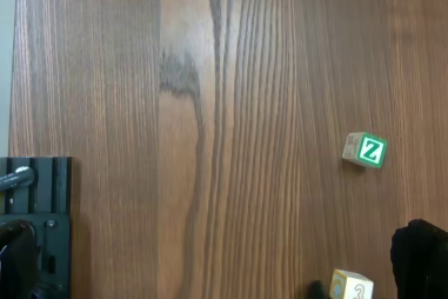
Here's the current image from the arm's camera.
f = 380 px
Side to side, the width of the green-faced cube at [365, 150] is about 4 cm.
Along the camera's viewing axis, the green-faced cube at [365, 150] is 40 cm out.
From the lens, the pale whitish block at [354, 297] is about 35 cm away.
